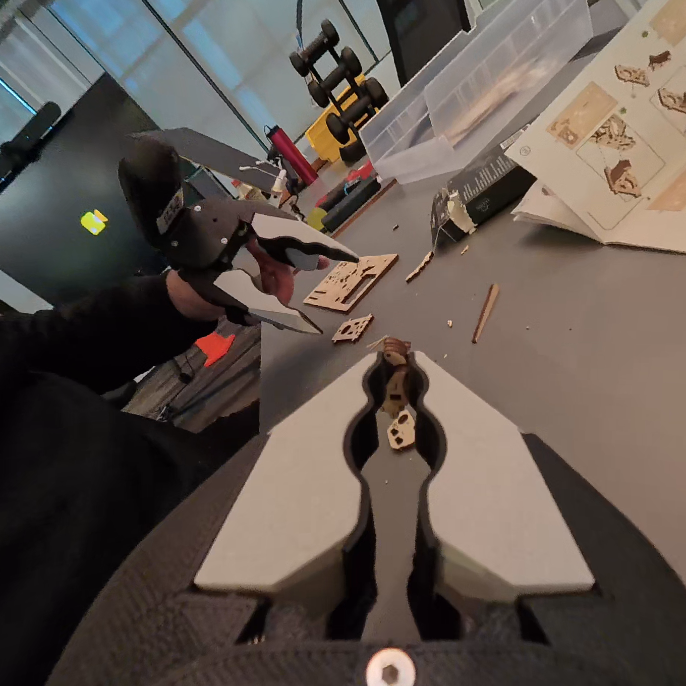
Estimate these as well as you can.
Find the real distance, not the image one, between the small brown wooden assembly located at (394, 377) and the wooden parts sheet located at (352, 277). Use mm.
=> approx 407 millimeters
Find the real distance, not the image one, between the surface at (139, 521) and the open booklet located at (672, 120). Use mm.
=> approx 418 millimeters
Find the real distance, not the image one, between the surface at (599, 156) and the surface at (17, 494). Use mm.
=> approx 395 millimeters
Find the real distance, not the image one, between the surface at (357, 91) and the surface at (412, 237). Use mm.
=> approx 977 millimeters
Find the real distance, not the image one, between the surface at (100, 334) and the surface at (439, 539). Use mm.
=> approx 477 millimeters
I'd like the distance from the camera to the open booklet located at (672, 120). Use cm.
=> Close to 24.3 centimeters.
